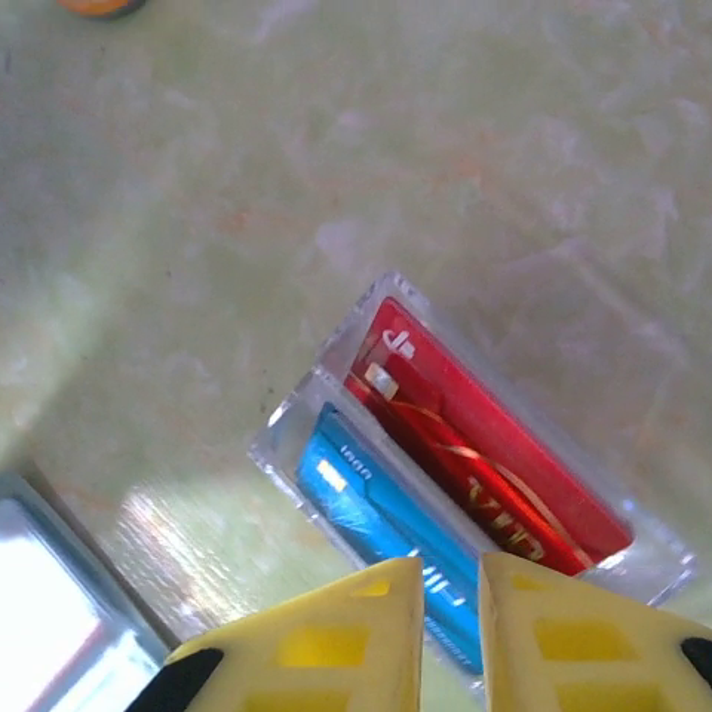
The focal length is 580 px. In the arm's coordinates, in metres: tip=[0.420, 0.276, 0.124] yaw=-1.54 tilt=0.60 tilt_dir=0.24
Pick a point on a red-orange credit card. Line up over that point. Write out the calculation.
Red-orange credit card: at (487, 460)
Where the gripper would land: (482, 528)
Error right in the image ≈ 0.003 m
Error up in the image ≈ 0.018 m
Image right, in the arm's axes = (cos(yaw), sin(yaw)) = (cos(-1.54), sin(-1.54)) = (0.031, -1.000)
Image up, in the arm's axes = (-sin(yaw), cos(yaw)) = (1.000, 0.031)
Move = error right × image right + error up × image up = 0.003 × (0.031, -1.000) + 0.018 × (1.000, 0.031) = (0.018, -0.002) m
Target = tip + move = (0.420, 0.276) + (0.018, -0.002) = (0.438, 0.274) m
Distance to move = √(0.018² + (-0.002)²) = 0.018 m
Lined up before the move (within 0.02 m)? 0.018 < 0.02, so yes
